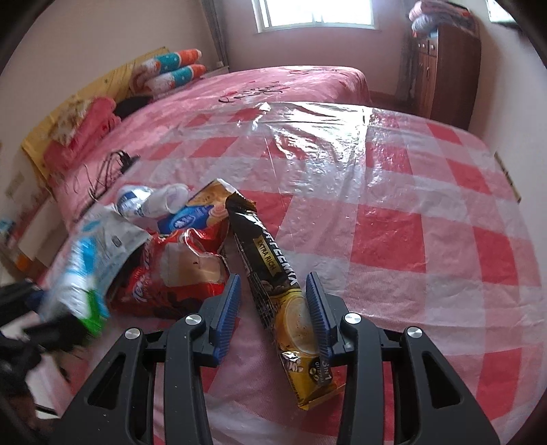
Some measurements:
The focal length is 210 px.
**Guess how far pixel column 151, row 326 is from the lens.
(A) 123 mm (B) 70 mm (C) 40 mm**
(A) 123 mm

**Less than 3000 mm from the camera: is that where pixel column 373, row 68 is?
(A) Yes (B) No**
(A) Yes

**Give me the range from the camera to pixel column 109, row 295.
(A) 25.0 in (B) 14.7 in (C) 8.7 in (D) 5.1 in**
(D) 5.1 in

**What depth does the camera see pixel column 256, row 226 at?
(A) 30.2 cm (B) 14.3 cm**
(B) 14.3 cm

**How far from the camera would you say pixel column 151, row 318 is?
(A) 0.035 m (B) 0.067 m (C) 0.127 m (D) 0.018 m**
(C) 0.127 m

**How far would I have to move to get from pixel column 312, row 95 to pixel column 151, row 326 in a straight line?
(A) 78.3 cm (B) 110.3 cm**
(A) 78.3 cm

